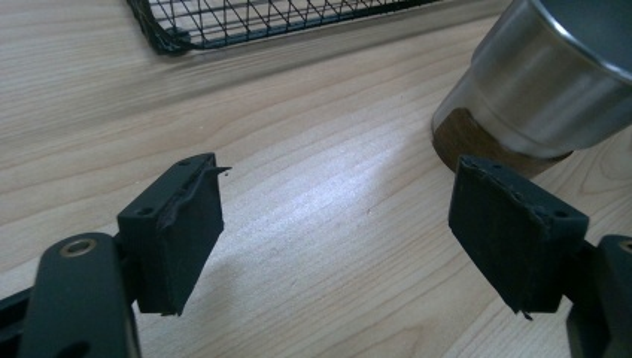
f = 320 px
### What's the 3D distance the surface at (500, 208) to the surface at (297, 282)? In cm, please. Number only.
8.7

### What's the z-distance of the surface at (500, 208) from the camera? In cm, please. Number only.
8.4

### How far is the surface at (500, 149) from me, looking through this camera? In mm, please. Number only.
160

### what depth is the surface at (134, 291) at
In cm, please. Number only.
7.1

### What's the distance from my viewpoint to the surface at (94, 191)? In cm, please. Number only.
13.8

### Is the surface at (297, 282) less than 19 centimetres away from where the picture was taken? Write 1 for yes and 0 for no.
1

